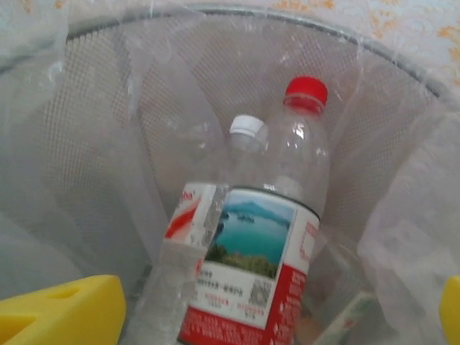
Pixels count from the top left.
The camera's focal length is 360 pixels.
Question: Adding atmospheric haze in post, where far objects fade toward gray, which of the barcode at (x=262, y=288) or the white bottle cap at (x=247, y=126) would fade more toward gray?
Answer: the white bottle cap

Question: Sweeping a ruler's edge bottom-to-top across the picture, which object does it meet first, the white bottle cap at (x=247, y=126) or the barcode?
Answer: the barcode

